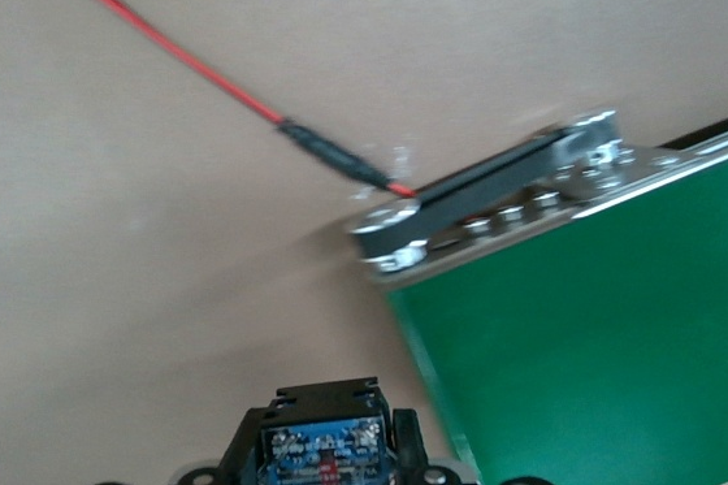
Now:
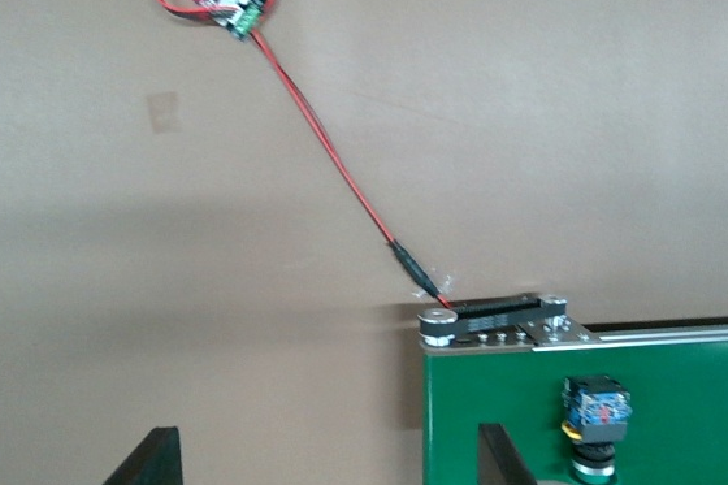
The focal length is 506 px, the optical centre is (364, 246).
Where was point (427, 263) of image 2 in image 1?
[354, 138]
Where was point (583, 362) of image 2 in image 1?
[678, 203]
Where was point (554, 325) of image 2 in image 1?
[604, 163]
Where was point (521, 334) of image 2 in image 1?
[547, 197]
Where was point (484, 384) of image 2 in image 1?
[508, 306]
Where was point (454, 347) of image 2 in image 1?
[432, 261]
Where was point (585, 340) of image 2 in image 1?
[671, 165]
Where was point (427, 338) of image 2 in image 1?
[378, 262]
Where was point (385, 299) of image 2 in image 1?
[312, 221]
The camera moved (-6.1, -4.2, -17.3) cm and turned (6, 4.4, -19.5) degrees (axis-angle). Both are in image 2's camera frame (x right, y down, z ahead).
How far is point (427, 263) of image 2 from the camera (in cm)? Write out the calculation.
Match in image 1: (354, 138)
Lens distortion: small
With the camera's turn undone = (354, 138) rotated by (-6, -4.4, 19.5) degrees = (344, 188)
Shift in x = 344 - 427 = -83 px
Pixels from centre = 344 - 364 = -20 px
Depth = (focal length * move right - pixels from centre * move ahead) / shift = (506 * (-6.1) - (-20) * (-17.3)) / (-83) = (-3086.6 - 346) / (-83) = -3432.6 / (-83) = 41.4 cm
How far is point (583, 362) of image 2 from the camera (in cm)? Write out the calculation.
Match in image 1: (678, 203)
Lens distortion: small
With the camera's turn undone = (678, 203) rotated by (-6, -4.4, 19.5) degrees = (617, 353)
Shift in x = 617 - 583 = 34 px
Pixels from centre = 617 - 364 = 253 px
Depth = (focal length * move right - pixels from centre * move ahead) / shift = (506 * (-6.1) - 253 * (-17.3)) / 34 = (-3086.6 - (-4376.9)) / 34 = 1290.3 / 34 = 37.9 cm
